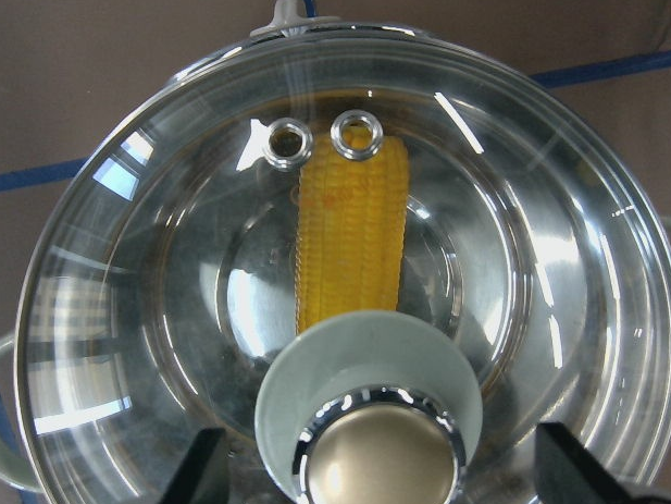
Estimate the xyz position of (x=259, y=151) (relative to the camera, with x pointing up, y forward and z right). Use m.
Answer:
(0.041, 0.207, -0.031)

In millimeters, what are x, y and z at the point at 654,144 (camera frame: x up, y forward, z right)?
(68, 310, 200)

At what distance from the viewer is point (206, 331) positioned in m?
0.260

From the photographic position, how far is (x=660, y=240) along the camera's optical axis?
0.590ft

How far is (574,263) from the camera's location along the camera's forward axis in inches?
8.46

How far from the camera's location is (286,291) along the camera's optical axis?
27.5cm

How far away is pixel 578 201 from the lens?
0.197 meters

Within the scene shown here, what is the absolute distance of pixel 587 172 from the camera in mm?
186

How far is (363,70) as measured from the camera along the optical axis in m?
0.177

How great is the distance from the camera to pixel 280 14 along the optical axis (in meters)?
0.191

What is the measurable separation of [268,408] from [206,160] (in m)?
0.100

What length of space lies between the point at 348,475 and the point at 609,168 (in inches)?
5.44

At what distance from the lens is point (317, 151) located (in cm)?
21.1

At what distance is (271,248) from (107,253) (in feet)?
0.316

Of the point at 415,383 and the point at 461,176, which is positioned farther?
the point at 461,176

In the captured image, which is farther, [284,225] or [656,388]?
[284,225]

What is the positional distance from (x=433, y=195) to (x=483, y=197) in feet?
0.088

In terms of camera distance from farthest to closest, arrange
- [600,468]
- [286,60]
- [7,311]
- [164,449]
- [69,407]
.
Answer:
[7,311]
[164,449]
[69,407]
[286,60]
[600,468]

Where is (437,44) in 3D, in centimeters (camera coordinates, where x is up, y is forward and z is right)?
(7.0, 16.8, 3.4)

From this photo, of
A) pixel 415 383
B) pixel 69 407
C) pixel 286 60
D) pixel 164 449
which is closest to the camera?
pixel 415 383

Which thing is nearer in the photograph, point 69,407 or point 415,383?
point 415,383

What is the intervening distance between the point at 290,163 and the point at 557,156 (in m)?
0.105

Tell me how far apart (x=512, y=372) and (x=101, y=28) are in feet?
0.957
